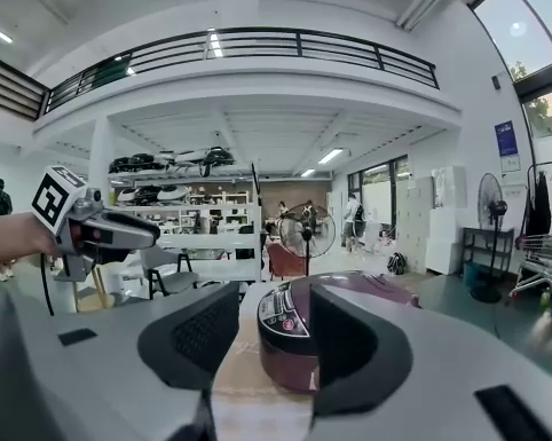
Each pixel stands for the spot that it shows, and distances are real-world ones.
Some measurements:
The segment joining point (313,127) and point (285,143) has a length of 102 centimeters.
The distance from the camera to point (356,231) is 490 centimeters.
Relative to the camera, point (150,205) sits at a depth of 179 centimeters.
